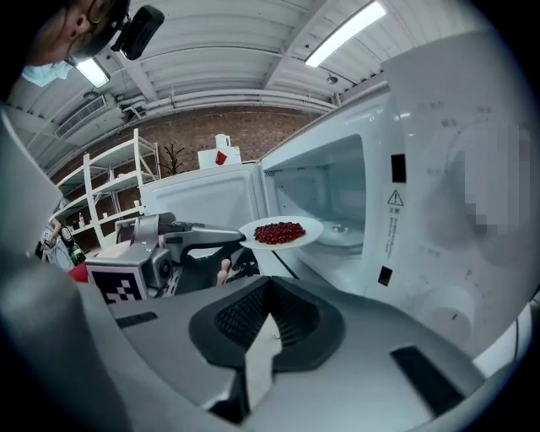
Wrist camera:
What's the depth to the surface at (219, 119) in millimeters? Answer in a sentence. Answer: From the viewpoint of this photo, the surface at (219, 119) is 1593 millimeters away.
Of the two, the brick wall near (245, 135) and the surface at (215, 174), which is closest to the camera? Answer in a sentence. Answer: Of the surface at (215, 174) and the brick wall near (245, 135), the one nearer the lens is the surface at (215, 174).
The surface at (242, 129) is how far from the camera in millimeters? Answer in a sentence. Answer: From where the picture was taken, the surface at (242, 129) is about 1729 millimeters away.
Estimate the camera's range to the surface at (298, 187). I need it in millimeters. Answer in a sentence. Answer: The range from the camera to the surface at (298, 187) is 361 millimeters.
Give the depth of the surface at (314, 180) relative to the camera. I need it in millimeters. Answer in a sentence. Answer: The surface at (314, 180) appears at a camera distance of 375 millimeters.
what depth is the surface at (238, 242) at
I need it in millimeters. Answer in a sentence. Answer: Relative to the camera, the surface at (238, 242) sits at a depth of 181 millimeters.
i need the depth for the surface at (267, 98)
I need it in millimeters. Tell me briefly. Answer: The surface at (267, 98) sits 1513 millimeters from the camera.
